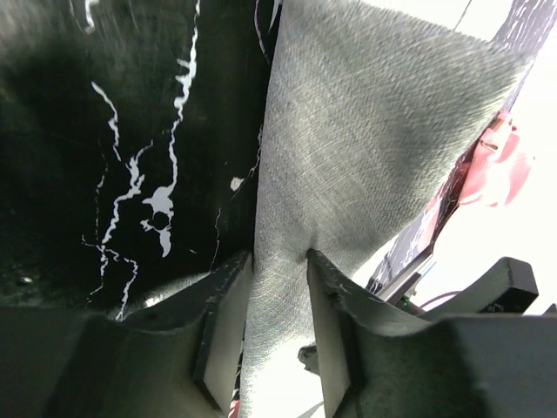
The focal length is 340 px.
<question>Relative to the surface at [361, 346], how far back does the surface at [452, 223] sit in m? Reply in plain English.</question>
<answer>0.487 metres.</answer>
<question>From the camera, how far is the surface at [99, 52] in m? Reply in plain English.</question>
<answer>It's about 0.073 metres away.</answer>
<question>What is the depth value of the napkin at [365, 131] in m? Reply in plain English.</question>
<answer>0.107 metres from the camera.</answer>
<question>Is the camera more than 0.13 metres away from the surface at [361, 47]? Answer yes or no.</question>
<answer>No</answer>
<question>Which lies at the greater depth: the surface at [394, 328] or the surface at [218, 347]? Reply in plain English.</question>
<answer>I think the surface at [218, 347].</answer>
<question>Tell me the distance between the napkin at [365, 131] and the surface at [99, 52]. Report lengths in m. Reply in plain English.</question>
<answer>Somewhere around 0.075 metres.</answer>
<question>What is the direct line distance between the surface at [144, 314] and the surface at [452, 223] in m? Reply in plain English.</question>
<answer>Looks like 0.569 metres.</answer>
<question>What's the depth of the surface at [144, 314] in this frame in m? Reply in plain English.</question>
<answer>0.077 metres.</answer>
